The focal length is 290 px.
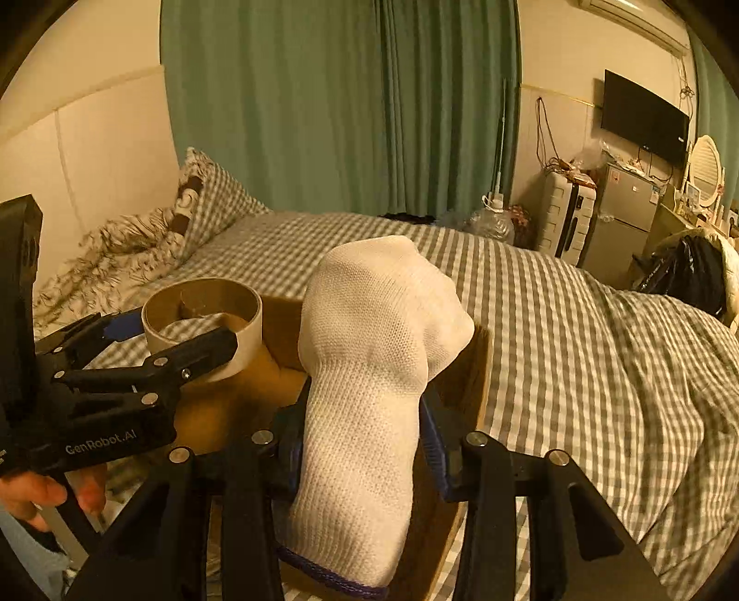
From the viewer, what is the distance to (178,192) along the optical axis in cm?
45.7

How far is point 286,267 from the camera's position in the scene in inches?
18.19

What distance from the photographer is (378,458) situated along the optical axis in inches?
3.02

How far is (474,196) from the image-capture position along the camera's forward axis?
1899 mm

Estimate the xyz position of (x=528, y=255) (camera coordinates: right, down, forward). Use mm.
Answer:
(274, -93, 429)

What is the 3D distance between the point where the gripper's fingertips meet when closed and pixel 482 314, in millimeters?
257

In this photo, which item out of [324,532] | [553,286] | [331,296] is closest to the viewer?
[324,532]

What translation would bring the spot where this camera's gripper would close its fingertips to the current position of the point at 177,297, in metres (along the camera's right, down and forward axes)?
(-0.140, -0.045, 0.044)

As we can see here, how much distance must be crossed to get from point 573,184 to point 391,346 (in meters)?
1.653

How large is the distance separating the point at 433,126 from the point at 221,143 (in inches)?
60.65

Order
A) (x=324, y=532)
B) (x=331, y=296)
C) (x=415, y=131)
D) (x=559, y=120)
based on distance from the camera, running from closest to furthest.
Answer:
(x=324, y=532)
(x=331, y=296)
(x=559, y=120)
(x=415, y=131)

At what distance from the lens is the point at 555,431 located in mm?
220

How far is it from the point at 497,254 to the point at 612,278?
1545mm

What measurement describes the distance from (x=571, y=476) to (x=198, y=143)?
1.010 meters

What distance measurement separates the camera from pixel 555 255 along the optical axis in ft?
4.613

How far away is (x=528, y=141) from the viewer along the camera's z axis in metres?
1.432

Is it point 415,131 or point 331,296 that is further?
point 415,131

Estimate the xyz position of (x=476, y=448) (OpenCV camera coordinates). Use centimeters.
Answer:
(3.2, 4.1, 7.2)

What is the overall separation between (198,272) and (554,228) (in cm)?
166.7

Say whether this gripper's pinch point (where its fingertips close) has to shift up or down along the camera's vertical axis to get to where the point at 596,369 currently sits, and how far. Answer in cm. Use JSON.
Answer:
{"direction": "down", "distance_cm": 3.7}

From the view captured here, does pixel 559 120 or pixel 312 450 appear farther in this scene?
pixel 559 120

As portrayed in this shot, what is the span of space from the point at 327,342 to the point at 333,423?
0.029 metres

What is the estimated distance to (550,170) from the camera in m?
1.342

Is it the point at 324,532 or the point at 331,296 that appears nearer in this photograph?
the point at 324,532

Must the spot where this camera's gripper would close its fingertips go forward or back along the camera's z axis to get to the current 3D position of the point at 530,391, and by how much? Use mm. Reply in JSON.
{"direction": "forward", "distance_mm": 127}

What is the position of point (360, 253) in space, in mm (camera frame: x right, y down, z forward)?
(-3, -24, 117)

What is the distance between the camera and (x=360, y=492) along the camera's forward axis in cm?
6.9
